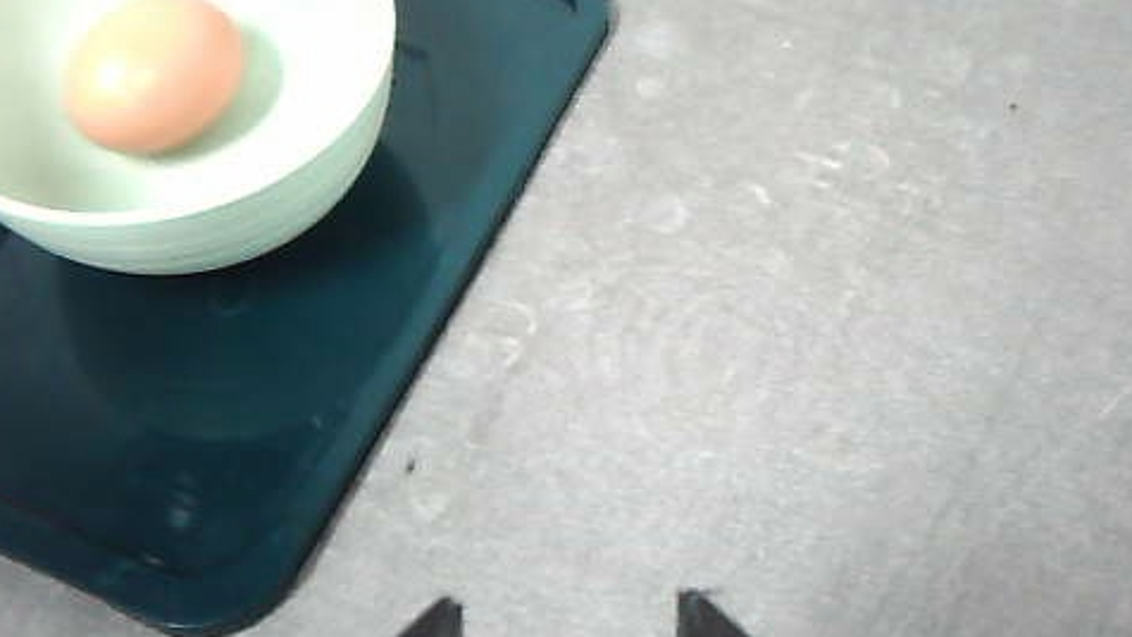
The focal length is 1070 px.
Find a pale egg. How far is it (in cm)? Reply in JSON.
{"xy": [156, 70], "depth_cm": 31.9}
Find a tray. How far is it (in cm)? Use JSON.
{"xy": [151, 440], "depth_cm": 30.0}
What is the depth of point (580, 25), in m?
0.379
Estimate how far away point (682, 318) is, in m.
0.326
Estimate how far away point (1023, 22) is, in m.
0.390
